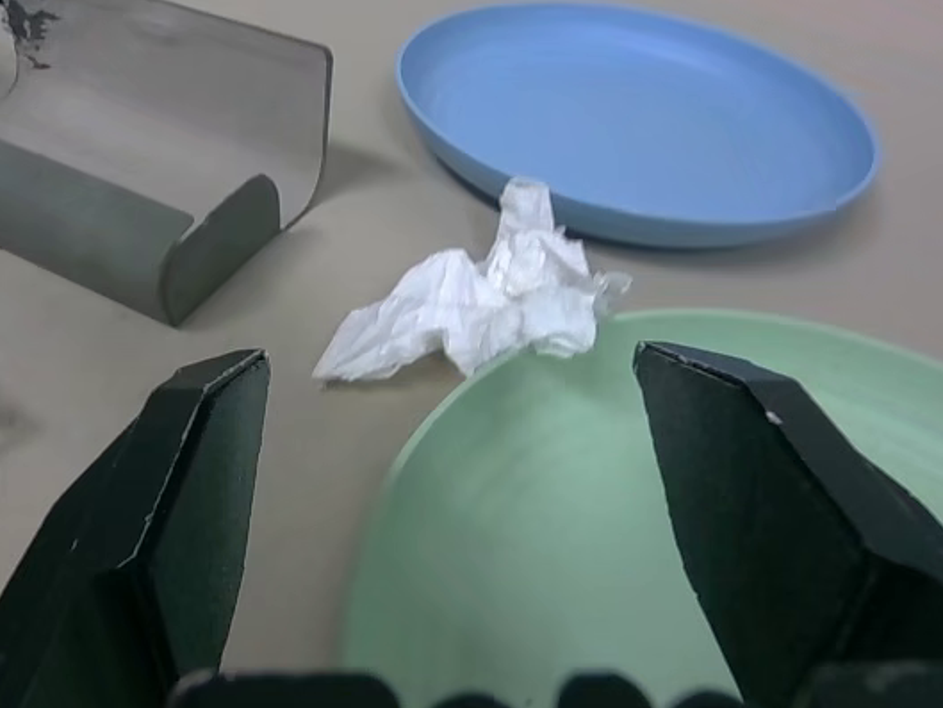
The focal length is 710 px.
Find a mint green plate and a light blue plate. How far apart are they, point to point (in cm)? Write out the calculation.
Mint green plate: pixel (519, 568), depth ≈ 14.7 cm
Light blue plate: pixel (749, 143), depth ≈ 29.6 cm
Gap in the image plane ≈ 17.7 cm
Depth gap = 29.6 - 14.7 = 14.9 cm
Distance = √(gap in the image plane² + depth gap²) = √(17.7² + 14.9²) = 23.1 cm
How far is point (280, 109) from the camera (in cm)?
24.2
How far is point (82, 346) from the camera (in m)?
0.19
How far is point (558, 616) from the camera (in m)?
0.14
